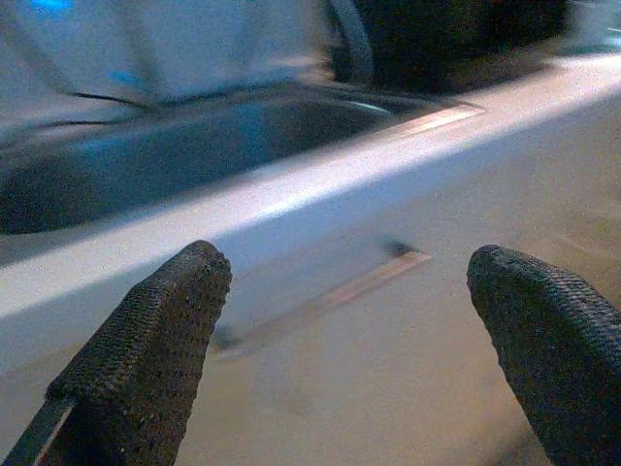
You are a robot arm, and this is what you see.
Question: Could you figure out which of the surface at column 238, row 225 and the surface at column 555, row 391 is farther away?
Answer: The surface at column 238, row 225.

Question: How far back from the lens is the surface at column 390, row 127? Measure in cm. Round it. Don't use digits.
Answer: Forty-three centimetres.

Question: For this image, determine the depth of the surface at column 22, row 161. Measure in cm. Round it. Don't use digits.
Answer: Fifty-four centimetres.

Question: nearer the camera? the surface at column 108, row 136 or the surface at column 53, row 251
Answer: The surface at column 53, row 251.

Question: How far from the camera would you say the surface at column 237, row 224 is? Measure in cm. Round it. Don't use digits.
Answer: Twenty-eight centimetres.

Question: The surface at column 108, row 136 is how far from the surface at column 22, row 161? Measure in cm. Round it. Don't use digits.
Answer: Twelve centimetres.

